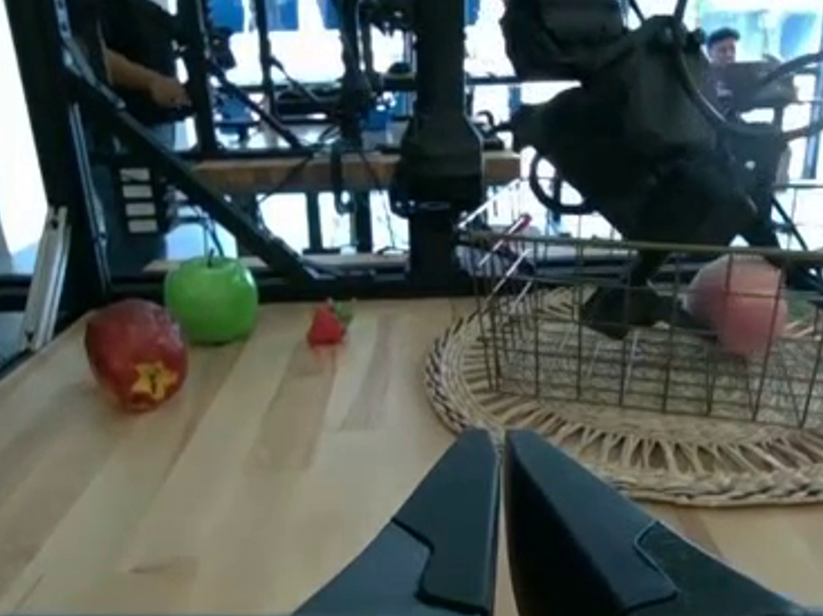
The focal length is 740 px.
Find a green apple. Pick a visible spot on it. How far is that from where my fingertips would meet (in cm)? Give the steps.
Where the fingertips would meet: pixel (507, 479), depth ≈ 10.9 cm
Green apple: pixel (211, 292), depth ≈ 61.9 cm
Forward = object depth − fingertip depth = 61.9 − 10.9 = 51.0 cm
Right of the fingertips ≈ -19.9 cm
Down from the fingertips ≈ -7.1 cm
Total distance = √(forward² + right² + down²) = √(51.0² + (-19.9)² + (-7.1)²) = 55.2 cm
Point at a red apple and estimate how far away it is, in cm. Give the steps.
Pixel: (137, 352)
Edges: (115, 302), (158, 403)
Size in pixels = √((158 − 115)² + (403 − 302)²) = 110 px
Actual size ≈ 8.2 cm
Depth = focal length × actual size / size in pixels = 740 × 8.2 / 110 = 55.2 cm
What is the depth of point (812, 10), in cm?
356.2
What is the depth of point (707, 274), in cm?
51.8
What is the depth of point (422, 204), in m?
0.717
